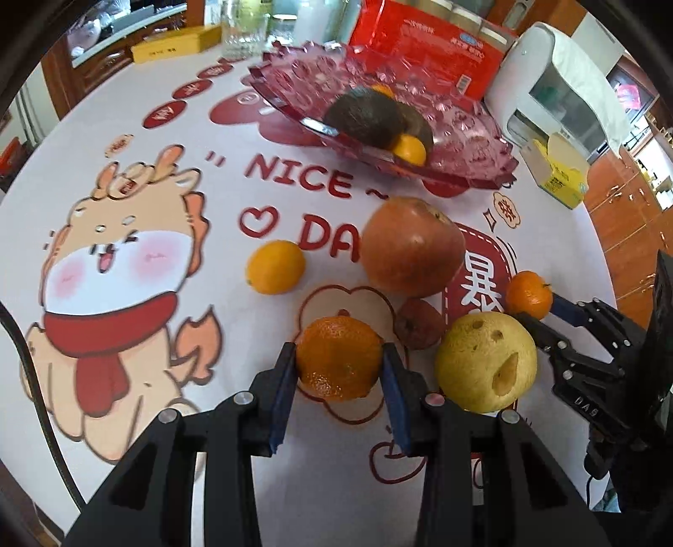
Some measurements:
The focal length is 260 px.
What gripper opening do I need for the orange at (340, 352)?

About 36 mm, judging by the image.

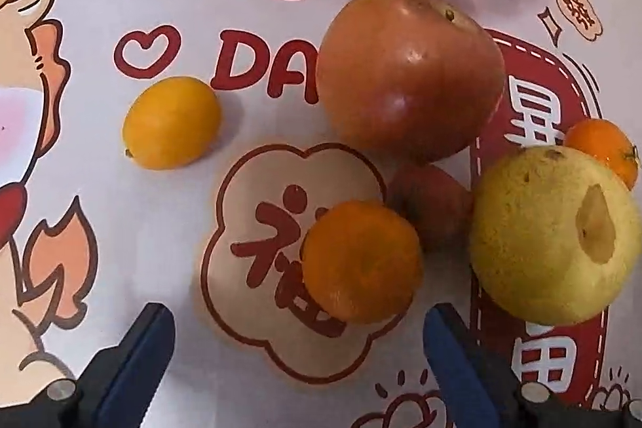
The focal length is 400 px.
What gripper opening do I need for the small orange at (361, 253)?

About 38 mm, judging by the image.

